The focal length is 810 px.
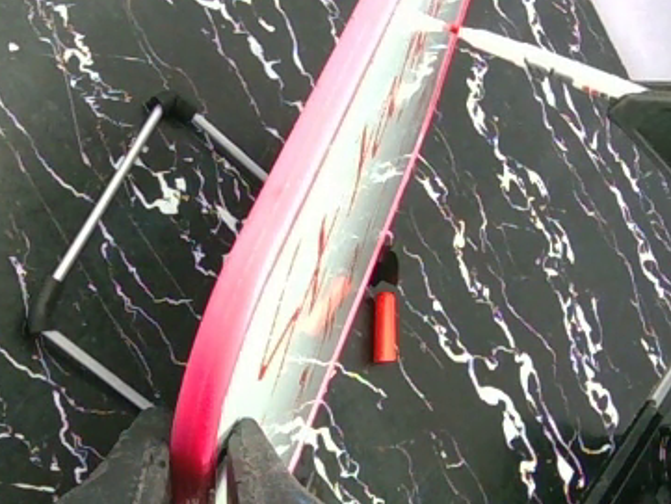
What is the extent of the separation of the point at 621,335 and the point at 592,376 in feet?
0.202

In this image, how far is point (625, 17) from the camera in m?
0.797

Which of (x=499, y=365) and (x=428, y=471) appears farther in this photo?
(x=499, y=365)

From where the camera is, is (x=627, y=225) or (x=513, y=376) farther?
(x=627, y=225)

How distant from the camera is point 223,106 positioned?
0.446 meters

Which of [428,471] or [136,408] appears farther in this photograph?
[428,471]

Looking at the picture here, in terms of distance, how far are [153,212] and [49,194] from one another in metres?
0.056

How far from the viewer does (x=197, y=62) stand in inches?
17.41

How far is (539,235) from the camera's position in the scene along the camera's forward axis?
625mm

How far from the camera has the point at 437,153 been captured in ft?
1.855

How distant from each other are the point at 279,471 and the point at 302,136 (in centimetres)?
5.1

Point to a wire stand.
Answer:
(106,196)

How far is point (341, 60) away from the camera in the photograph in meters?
0.137

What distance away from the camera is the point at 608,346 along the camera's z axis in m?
0.649

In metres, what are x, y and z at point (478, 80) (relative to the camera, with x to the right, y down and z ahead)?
(0.101, -0.123, 0.623)

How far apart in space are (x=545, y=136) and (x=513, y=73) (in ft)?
0.180

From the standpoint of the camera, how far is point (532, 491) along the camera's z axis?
53.6 centimetres

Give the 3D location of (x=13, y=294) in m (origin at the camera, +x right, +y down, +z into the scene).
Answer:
(-0.139, 0.018, 0.332)
